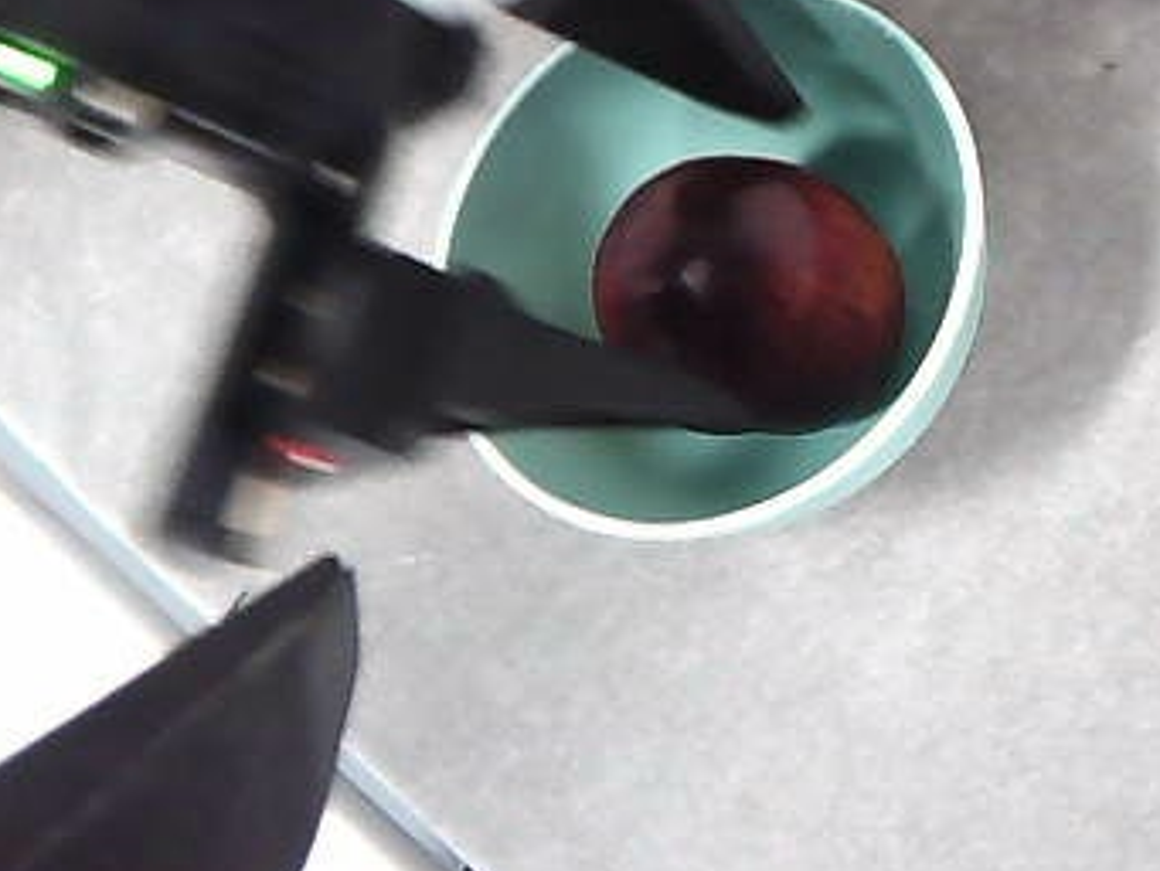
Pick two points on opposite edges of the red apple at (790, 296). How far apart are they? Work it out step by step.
Physical span ≈ 6.4 cm
Endpoints: (622, 214), (900, 350)
Span in the image = √((900 − 622)² + (350 − 214)²) = 309 px
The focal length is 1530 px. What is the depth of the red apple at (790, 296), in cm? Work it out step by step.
Distance = focal length × physical span ÷ span in the image = 1530 × 6.4 ÷ 309 = 31.7 cm
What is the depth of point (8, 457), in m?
0.43
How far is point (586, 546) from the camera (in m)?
0.35
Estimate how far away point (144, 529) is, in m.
0.40
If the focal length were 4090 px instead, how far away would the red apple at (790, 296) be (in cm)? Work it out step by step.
Distance = focal length × physical span ÷ span in the image = 4090 × 6.4 ÷ 309 = 84.7 cm
